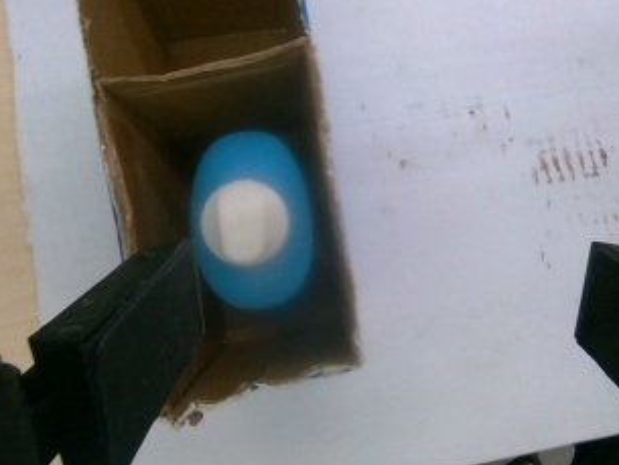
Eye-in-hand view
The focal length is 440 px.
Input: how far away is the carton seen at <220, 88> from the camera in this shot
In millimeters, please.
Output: 231
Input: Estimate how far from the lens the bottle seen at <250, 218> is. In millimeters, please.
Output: 182
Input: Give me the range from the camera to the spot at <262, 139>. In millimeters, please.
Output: 221
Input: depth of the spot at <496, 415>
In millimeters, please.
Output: 358
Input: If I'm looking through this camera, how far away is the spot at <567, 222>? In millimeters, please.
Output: 365
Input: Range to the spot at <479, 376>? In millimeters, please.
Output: 360
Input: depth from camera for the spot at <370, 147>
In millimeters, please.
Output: 368
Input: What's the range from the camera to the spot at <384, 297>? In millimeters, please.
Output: 363
